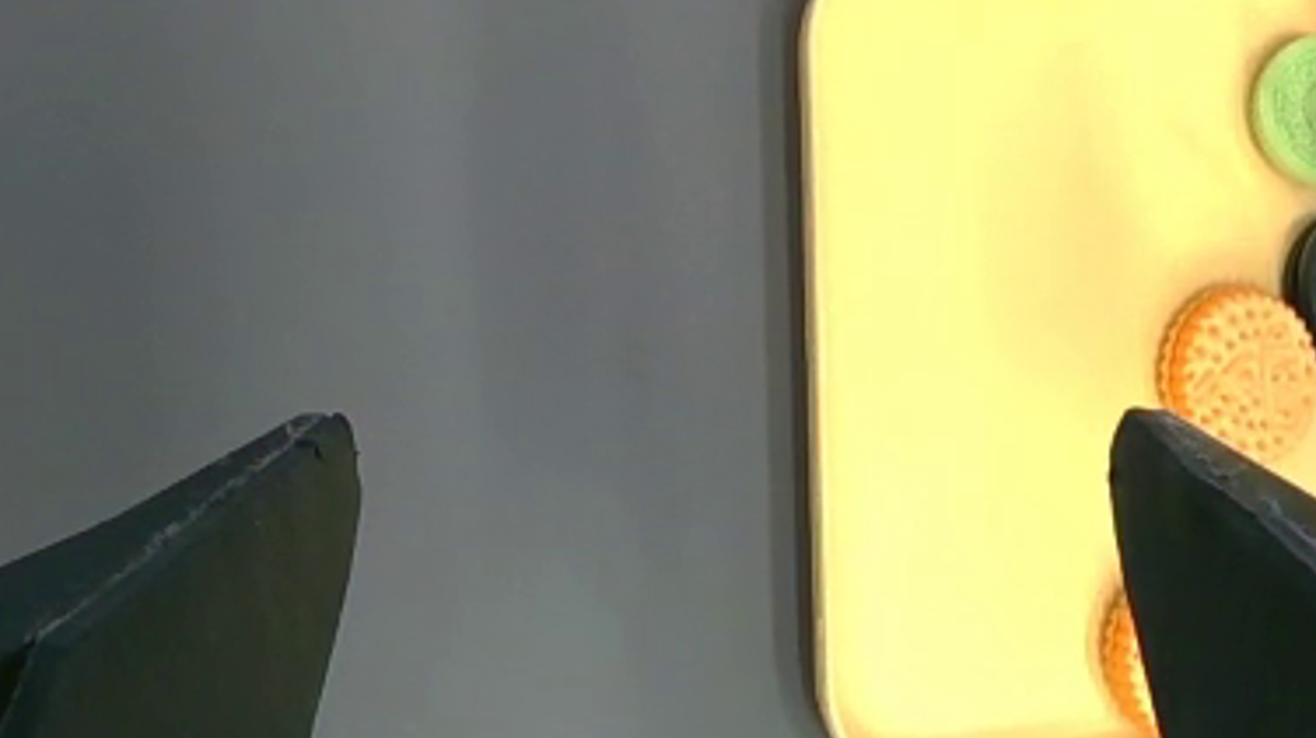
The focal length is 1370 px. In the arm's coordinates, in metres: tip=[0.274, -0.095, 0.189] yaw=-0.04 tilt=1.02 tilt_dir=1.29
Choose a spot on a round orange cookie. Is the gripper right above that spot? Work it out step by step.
Round orange cookie: at (1237, 372)
Going straight down, the gripper lands at: (476, 431)
Offset right in the image ≈ 0.201 m
Offset up in the image ≈ 0.014 m
Image right, in the arm's axes = (cos(yaw), sin(yaw)) = (cos(-0.04), sin(-0.04)) = (0.999, -0.040)
Image up, in the arm's axes = (-sin(yaw), cos(yaw)) = (0.040, 0.999)
Move = offset right × image right + offset up × image up = 0.201 × (0.999, -0.040) + 0.014 × (0.040, 0.999) = (0.201, 0.006) m
Goal = tip + move = (0.274, -0.095) + (0.201, 0.006) = (0.475, -0.089) m
Length of the move = √(0.201² + 0.006²) = 0.201 m
Lined up (within 0.02 m)? 0.201 ≥ 0.02, so no
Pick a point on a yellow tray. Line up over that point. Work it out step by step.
Yellow tray: at (1034, 166)
Going straight down, the gripper lands at: (476, 431)
Offset right in the image ≈ 0.144 m
Offset up in the image ≈ 0.068 m
Image right, in the arm's axes = (cos(yaw), sin(yaw)) = (cos(-0.04), sin(-0.04)) = (0.999, -0.040)
Image up, in the arm's axes = (-sin(yaw), cos(yaw)) = (0.040, 0.999)
Move = offset right × image right + offset up × image up = 0.144 × (0.999, -0.040) + 0.068 × (0.040, 0.999) = (0.147, 0.062) m
Goal = tip + move = (0.274, -0.095) + (0.147, 0.062) = (0.421, -0.033) m
Length of the move = √(0.147² + 0.062²) = 0.160 m
Lined up to begin with (within 0.02 m)? 0.160 ≥ 0.02, so no
